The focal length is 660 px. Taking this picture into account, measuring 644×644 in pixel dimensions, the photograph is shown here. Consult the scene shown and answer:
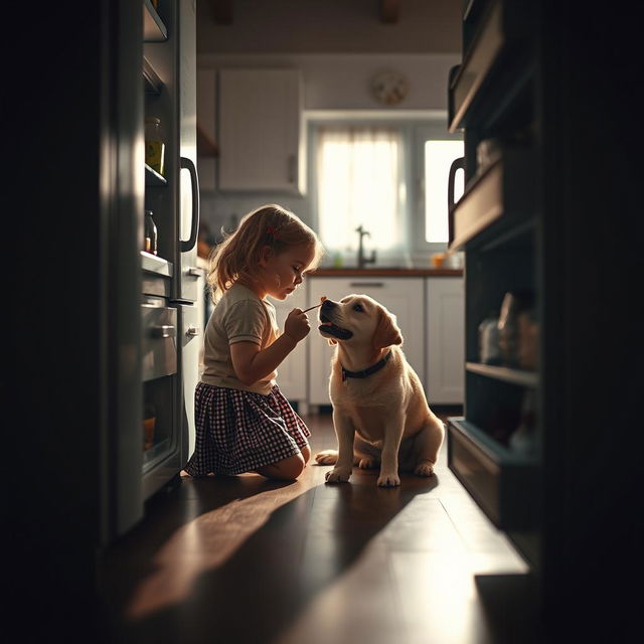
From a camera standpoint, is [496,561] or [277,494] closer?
[496,561]

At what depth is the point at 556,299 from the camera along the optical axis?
1.06 m

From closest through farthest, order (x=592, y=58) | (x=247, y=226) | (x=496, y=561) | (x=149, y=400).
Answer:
(x=592, y=58), (x=496, y=561), (x=149, y=400), (x=247, y=226)

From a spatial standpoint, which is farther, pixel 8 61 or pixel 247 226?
pixel 247 226

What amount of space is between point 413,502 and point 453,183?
0.94m

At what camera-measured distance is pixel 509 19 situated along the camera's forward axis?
112 centimetres

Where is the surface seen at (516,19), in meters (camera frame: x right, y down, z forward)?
(0.33, -0.51, 1.12)

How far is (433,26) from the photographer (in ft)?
17.0

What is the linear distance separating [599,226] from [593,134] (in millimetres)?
149

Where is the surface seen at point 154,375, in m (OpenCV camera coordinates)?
(-0.46, 0.15, 1.82)

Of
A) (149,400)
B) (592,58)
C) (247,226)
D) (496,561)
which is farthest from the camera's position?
(247,226)

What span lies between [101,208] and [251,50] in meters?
4.32

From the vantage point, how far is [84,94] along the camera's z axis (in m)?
1.20

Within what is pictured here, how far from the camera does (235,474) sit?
7.60 feet

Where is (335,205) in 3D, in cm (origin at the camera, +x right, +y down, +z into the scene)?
(11, -92, 523)

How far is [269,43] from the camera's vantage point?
5.11 m

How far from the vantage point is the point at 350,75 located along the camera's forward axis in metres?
5.10

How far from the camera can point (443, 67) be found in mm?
5082

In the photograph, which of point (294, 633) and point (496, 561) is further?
point (496, 561)

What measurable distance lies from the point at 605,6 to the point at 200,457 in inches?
72.6

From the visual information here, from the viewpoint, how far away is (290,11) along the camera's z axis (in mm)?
5172

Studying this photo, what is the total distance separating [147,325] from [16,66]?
0.72 m

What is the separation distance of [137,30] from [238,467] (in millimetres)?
1408
